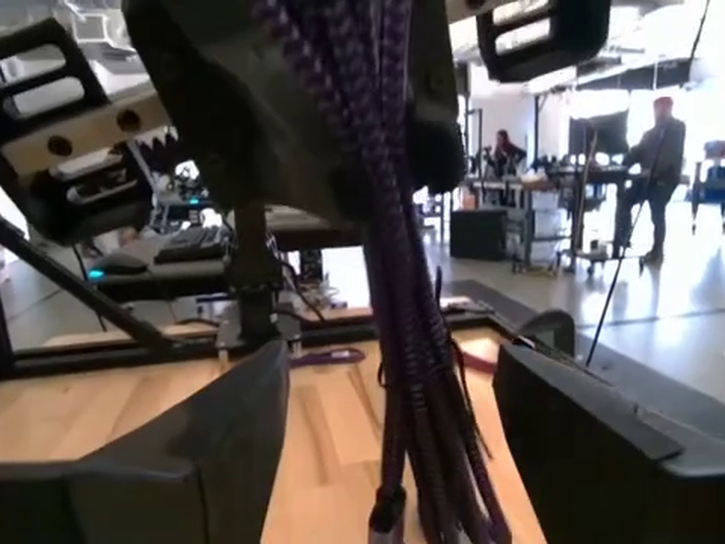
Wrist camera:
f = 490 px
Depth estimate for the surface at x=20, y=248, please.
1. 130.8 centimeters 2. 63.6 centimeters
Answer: 2
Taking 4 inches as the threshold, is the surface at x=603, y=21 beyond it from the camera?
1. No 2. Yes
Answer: 2
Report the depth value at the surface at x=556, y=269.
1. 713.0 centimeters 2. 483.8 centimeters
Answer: 2
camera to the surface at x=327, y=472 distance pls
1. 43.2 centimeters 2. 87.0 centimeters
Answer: 1
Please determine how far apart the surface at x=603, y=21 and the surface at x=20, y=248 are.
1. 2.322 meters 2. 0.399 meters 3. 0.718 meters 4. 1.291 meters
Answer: 3
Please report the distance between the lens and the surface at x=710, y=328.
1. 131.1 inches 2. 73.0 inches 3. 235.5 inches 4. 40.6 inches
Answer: 1
